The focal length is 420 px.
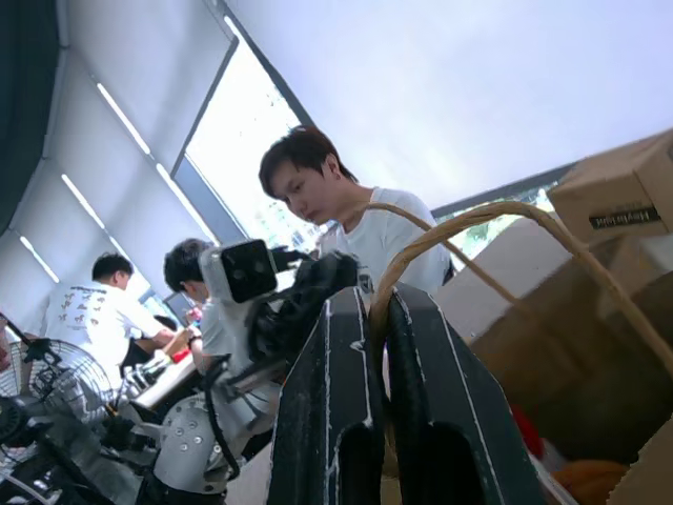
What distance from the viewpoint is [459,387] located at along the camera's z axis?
6.4 centimetres

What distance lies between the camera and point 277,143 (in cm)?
93.4

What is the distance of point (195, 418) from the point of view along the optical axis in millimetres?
336

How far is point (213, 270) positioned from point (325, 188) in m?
0.67

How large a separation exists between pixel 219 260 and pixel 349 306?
0.21 metres

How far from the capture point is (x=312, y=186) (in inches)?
36.52

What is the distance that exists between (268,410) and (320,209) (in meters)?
0.67

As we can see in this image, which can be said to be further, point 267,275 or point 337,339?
point 267,275

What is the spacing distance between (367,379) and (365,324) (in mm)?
14

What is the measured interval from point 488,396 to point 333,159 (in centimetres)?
90.6

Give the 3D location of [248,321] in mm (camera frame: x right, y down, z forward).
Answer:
(-53, 45, 269)

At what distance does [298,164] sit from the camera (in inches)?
36.30

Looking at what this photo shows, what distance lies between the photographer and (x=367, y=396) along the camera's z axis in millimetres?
62

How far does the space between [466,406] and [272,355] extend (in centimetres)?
21.0

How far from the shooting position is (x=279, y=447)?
2.38 inches

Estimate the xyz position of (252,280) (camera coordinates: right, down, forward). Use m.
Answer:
(-0.052, 0.019, 0.277)

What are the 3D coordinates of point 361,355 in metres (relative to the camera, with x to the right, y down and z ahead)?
(0.005, 0.017, 0.069)

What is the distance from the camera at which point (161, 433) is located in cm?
34.4

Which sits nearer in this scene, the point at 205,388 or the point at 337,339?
the point at 337,339

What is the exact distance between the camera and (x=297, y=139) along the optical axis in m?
0.93
